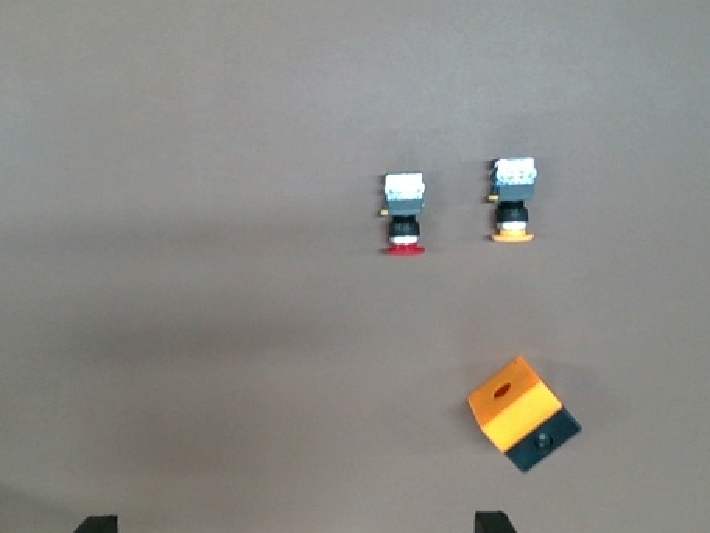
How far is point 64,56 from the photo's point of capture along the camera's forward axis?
565 mm

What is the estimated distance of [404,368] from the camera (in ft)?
2.04

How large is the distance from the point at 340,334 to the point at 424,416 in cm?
12.7

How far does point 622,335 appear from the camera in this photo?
0.61 m

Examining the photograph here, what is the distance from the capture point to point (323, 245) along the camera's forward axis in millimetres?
598

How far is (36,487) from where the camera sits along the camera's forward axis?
64.6 cm

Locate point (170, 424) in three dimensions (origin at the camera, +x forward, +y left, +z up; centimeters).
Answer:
(63.2, 19.9, -17.0)

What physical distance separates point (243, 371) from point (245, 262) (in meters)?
0.12

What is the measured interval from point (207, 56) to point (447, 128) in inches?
9.16

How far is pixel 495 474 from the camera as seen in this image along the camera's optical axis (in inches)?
25.34

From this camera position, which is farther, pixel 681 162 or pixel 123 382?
pixel 123 382

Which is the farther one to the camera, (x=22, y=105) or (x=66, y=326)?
(x=66, y=326)

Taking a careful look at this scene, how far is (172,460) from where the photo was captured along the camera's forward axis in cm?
64.0

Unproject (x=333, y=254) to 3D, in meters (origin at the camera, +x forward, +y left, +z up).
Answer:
(0.600, 0.021, 0.011)

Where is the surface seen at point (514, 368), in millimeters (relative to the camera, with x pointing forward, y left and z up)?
(603, -159, -103)

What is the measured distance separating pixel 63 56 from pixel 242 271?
0.26m

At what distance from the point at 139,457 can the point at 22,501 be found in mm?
150

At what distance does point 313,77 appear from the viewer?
1.867 feet

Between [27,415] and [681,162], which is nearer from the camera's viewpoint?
[681,162]

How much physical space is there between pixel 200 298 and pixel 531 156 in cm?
35.3

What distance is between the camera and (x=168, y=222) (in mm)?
593
